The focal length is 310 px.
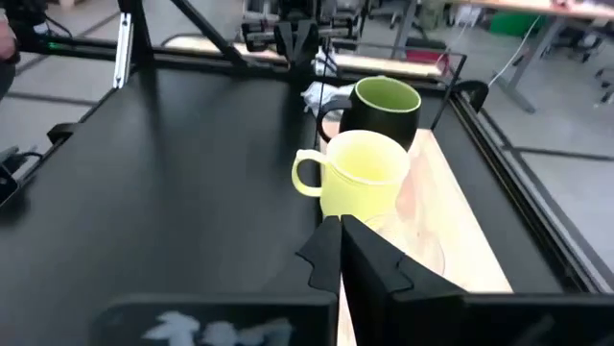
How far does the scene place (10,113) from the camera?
161.7 centimetres

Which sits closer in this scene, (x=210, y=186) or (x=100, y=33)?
(x=210, y=186)

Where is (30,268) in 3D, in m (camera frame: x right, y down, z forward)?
(-0.296, 0.101, 0.327)

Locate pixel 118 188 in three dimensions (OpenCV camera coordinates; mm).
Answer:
(-258, 20, 420)

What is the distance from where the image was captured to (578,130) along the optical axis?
218.8cm

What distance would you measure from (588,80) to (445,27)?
1.45 meters

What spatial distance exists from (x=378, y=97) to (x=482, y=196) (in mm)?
237

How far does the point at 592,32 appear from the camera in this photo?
2945mm

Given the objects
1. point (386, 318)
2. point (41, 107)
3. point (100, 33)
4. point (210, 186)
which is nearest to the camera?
point (386, 318)

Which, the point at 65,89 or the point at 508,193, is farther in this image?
the point at 65,89

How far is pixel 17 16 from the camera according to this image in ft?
2.02

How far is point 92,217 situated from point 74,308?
117 millimetres

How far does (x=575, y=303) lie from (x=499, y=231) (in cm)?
47.3

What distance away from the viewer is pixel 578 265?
38.9 centimetres

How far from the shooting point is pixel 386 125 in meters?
0.37

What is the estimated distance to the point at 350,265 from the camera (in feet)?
0.27

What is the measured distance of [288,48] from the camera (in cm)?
48.5
